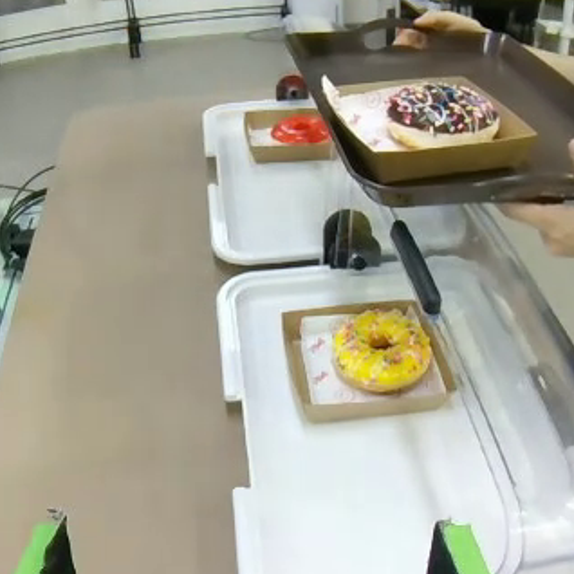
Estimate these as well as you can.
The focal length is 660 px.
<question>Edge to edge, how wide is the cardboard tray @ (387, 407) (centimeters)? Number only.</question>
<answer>15.2</answer>
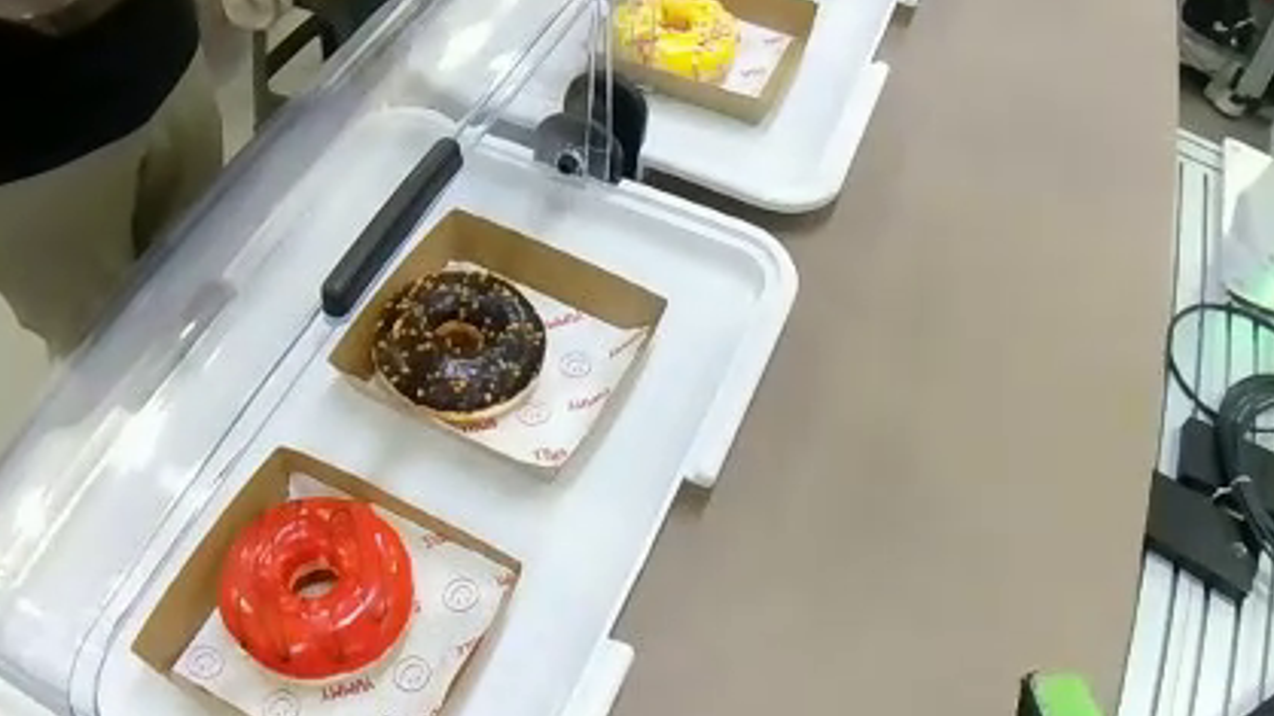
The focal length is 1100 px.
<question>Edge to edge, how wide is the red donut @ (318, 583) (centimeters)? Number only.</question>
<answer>9.1</answer>
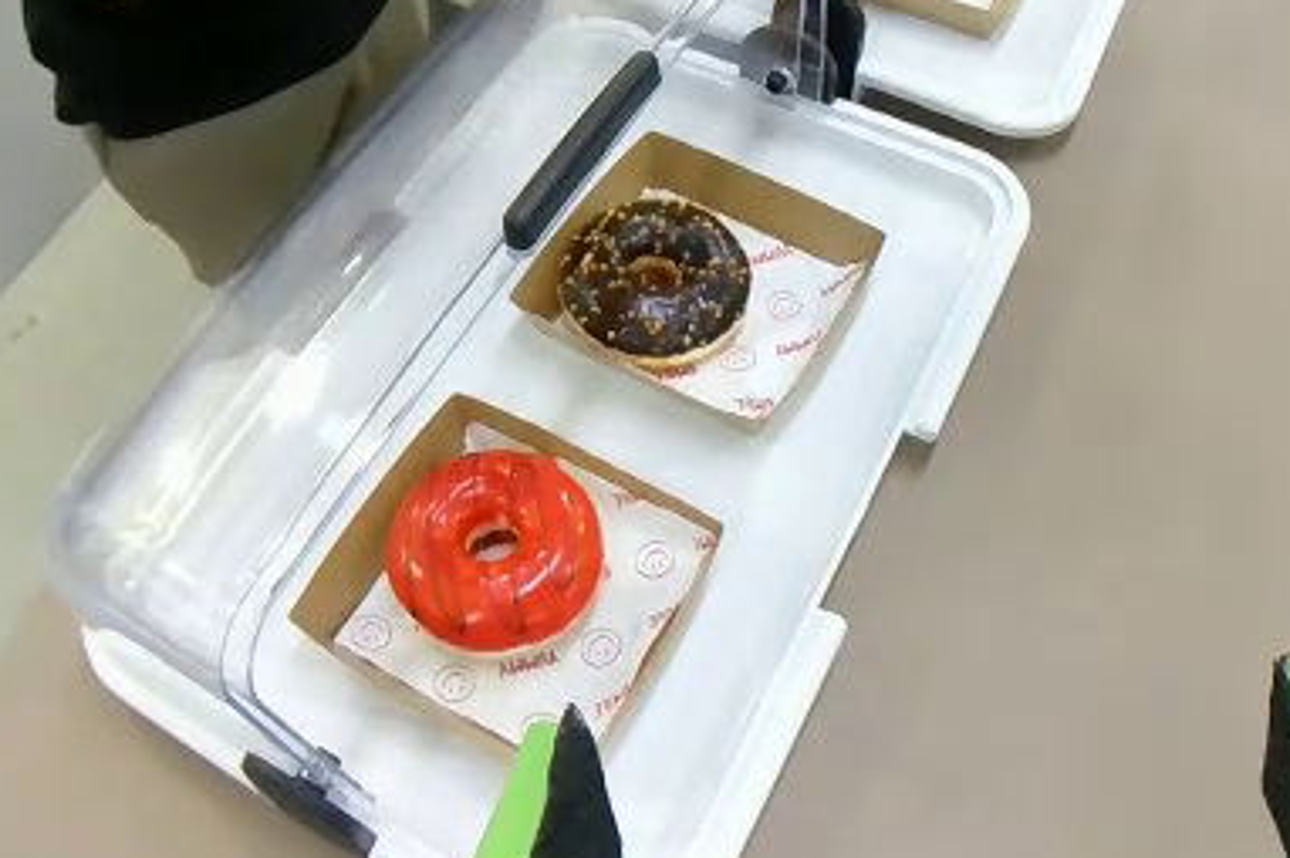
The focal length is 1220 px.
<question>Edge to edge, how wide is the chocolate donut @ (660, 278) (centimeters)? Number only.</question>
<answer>9.0</answer>
